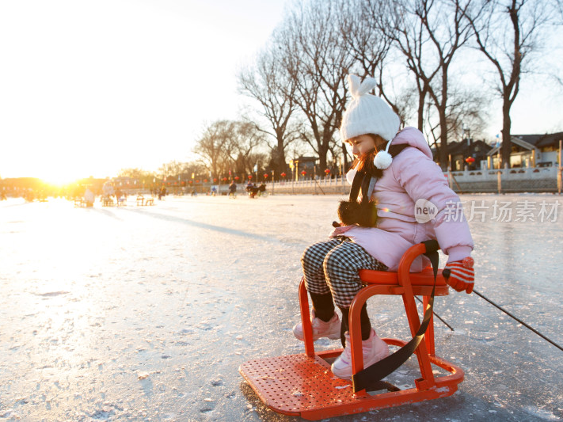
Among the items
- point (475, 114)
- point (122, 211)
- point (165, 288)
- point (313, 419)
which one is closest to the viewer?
point (313, 419)

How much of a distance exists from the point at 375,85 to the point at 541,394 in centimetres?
131

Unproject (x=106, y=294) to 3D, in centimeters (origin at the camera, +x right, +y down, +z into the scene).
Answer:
(-131, 62, 367)

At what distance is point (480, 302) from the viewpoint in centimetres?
321

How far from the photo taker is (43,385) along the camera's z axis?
195 centimetres

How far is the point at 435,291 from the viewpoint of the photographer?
5.90 feet

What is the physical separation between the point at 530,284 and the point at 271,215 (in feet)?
31.4

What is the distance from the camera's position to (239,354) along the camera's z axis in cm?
230

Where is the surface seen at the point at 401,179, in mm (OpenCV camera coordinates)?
(457, -120, 1882)

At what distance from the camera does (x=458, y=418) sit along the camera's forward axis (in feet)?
5.40

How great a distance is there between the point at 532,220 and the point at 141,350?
8748mm

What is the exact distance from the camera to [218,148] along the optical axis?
223ft

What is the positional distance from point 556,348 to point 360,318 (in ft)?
3.84

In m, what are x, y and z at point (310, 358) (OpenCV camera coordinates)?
(0.13, 0.64, 2.13)

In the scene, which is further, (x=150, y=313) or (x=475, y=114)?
(x=475, y=114)

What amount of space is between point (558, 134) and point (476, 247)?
168 feet

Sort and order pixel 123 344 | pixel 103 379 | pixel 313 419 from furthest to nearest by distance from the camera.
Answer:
1. pixel 123 344
2. pixel 103 379
3. pixel 313 419

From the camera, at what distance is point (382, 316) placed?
2.95 meters

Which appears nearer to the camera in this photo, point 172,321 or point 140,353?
point 140,353

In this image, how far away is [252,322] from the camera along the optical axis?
2.83m

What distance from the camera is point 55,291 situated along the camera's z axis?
379 centimetres

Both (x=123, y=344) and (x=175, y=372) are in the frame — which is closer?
(x=175, y=372)

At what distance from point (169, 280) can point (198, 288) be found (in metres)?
0.47
